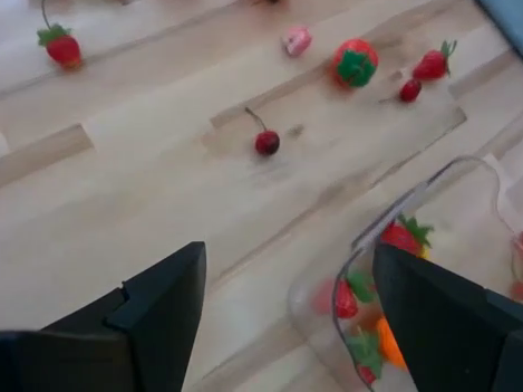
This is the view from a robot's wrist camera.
To line the hand up with the small red stemmed strawberry at pixel (58, 41), how far left or right, and how far up or down (millimeters)?
You point straight at the small red stemmed strawberry at pixel (58, 41) after moving 171 mm to the left and 73 mm up.
Left/right offset of the container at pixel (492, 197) with respect to the end effector (millimeters)?
To be in line with the container, the fingertips should slide 244 mm to the right.
Along the approach direction, how far is the container past the fingertips (millimeters)?
In the pointing direction, the distance still to close between the jaws and the container is 271 mm.
